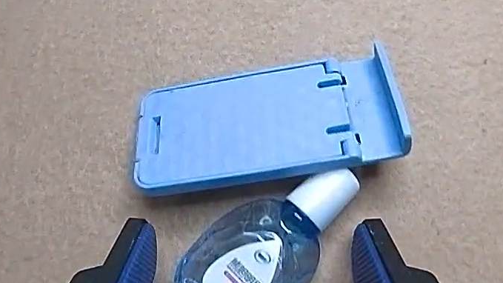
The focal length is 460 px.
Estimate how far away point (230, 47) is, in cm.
15.0
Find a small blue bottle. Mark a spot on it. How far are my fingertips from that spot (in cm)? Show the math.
Where the fingertips would meet: pixel (255, 237), depth ≈ 12.9 cm
Small blue bottle: pixel (256, 260), depth ≈ 11.0 cm
Forward = object depth - fingertip depth = 11.0 - 12.9 = -1.9 cm
Right of the fingertips ≈ 0.0 cm
Down from the fingertips ≈ 0.1 cm
Straight-line distance = √(forward² + right² + down²) = √((-1.9)² + 0.0² + 0.1²) = 1.9 cm
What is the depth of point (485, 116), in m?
0.129
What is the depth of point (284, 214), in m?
0.118
